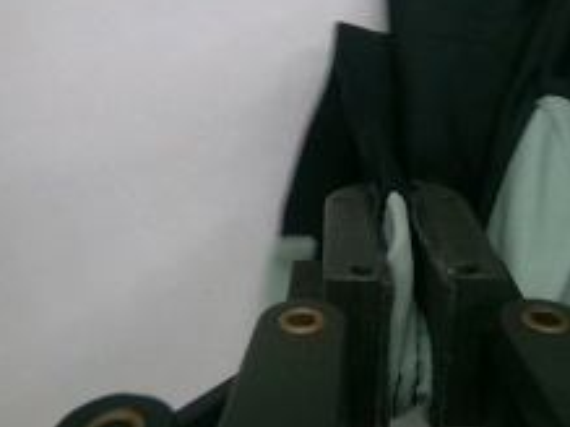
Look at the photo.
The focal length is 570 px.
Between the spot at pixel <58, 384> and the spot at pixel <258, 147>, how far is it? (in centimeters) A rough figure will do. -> ~7 cm
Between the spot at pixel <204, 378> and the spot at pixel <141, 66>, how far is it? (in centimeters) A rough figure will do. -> ~10 cm
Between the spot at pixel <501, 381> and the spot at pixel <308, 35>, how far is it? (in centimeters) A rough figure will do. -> ~13 cm
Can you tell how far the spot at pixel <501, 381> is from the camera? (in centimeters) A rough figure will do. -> ~7 cm
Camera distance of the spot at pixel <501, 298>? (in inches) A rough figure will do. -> ~3 in
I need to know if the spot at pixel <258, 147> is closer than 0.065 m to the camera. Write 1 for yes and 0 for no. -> 0
